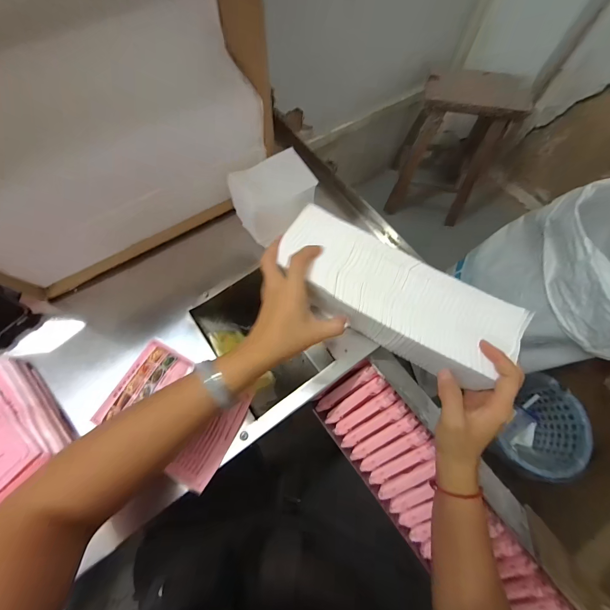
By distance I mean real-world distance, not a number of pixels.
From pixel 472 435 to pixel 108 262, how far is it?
509 millimetres

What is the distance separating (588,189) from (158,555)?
98.3 centimetres

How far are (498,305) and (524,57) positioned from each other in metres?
1.25

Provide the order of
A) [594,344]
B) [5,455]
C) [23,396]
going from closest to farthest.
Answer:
[5,455], [23,396], [594,344]

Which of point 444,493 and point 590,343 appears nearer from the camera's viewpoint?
point 444,493

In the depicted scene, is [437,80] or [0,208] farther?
[437,80]

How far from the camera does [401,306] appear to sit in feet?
1.10

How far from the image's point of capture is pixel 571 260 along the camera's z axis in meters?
0.55

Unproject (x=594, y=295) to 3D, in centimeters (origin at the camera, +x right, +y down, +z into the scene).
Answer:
(51.6, -1.9, 52.9)

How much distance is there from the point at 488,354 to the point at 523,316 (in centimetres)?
7.1

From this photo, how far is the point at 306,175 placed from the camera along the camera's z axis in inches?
15.38

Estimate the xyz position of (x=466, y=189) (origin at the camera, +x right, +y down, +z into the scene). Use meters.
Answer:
(0.633, -0.456, 1.152)

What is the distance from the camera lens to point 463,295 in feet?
1.13

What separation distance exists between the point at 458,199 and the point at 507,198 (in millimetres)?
405

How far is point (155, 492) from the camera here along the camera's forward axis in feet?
1.26

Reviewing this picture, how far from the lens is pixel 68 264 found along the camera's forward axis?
1.331 feet

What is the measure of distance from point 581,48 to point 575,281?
0.95 m

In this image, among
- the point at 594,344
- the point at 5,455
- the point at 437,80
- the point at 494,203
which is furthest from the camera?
the point at 494,203

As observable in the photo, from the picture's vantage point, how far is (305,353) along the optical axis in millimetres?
548

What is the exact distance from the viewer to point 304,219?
0.37 metres

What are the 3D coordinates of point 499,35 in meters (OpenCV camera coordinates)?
(0.686, -0.953, 1.032)

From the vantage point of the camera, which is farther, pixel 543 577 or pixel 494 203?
pixel 494 203

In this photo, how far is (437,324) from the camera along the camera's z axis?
1.092 feet
